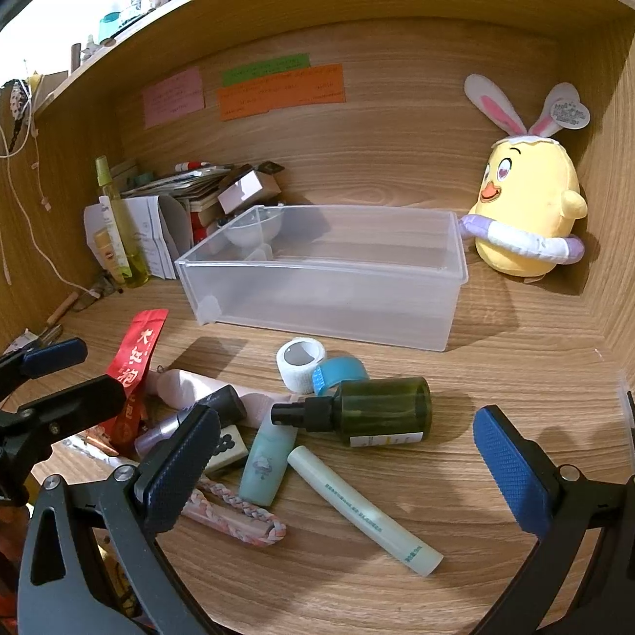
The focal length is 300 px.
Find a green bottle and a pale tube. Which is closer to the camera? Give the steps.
Green bottle: pixel (380, 410), depth ≈ 16.1 cm
Pale tube: pixel (365, 507), depth ≈ 13.7 cm
Depths: 13.7 < 16.1
Closer to the camera: pale tube
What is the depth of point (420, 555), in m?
0.112
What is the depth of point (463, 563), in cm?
11.4
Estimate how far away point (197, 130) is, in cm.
39.8
